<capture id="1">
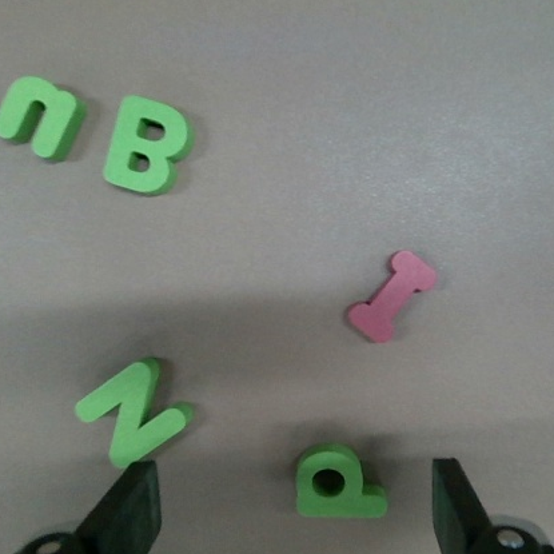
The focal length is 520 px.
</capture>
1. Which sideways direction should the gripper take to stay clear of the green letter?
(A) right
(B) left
A
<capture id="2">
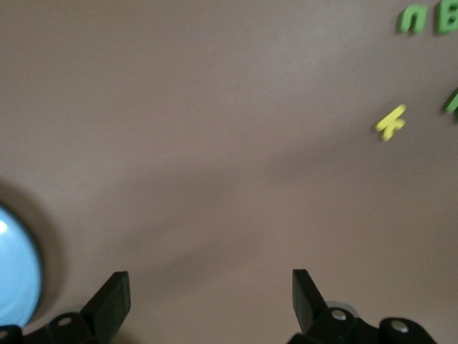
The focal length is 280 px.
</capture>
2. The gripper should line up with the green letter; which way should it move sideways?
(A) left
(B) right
B
